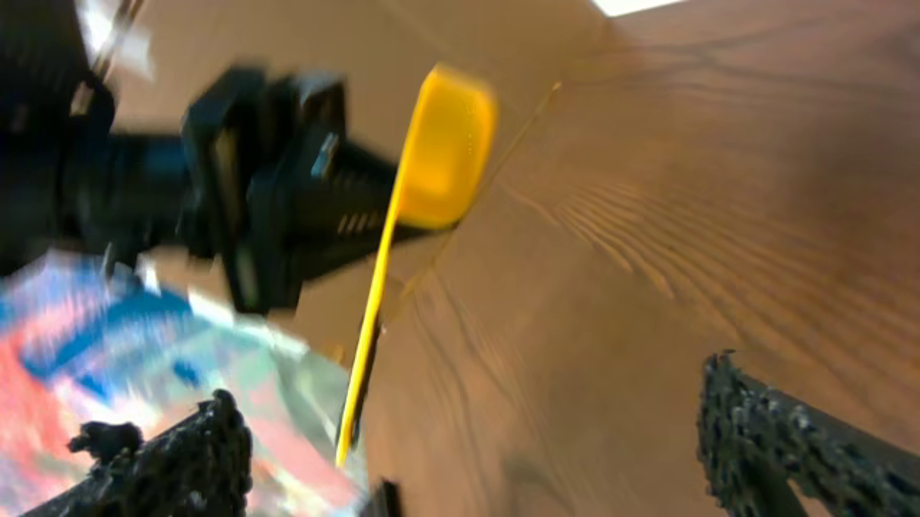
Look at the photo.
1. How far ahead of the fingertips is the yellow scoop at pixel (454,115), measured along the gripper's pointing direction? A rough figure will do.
Close to 12 cm.
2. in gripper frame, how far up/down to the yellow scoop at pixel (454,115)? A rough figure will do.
It's 5 cm up.
